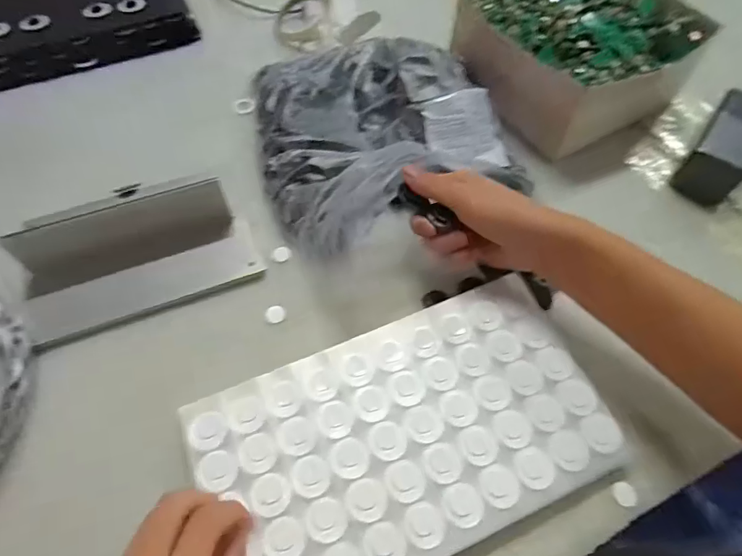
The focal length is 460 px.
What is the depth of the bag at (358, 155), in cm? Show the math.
Edge pixels: (261, 176), (490, 100)
Actual span ≈ 24.5 cm
Span in the image = √((490 − 261)² + (176 − 100)²) = 241 px
Depth = focal length × actual span / span in the image = 460 × 24.5 / 241 = 46.8 cm
